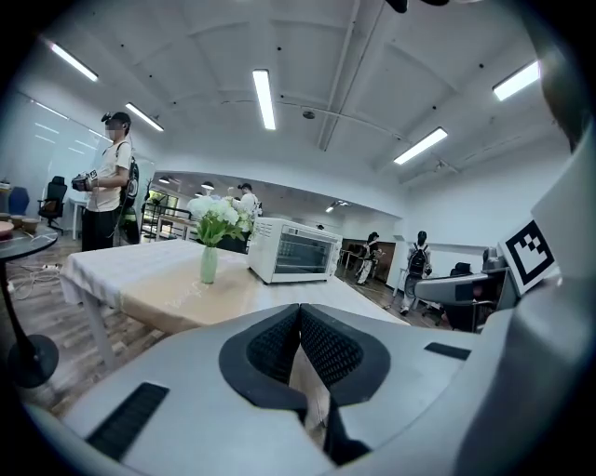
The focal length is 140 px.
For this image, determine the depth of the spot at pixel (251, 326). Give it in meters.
The spot at pixel (251, 326) sits about 0.072 m away.

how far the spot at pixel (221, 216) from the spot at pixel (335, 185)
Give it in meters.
Close to 3.681 m.

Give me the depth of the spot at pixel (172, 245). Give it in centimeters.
72.1 cm.

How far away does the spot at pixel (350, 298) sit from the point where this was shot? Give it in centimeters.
Its depth is about 58.0 cm.

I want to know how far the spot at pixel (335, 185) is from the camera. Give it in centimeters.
Approximately 359.0 cm.

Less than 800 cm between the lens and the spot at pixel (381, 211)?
yes

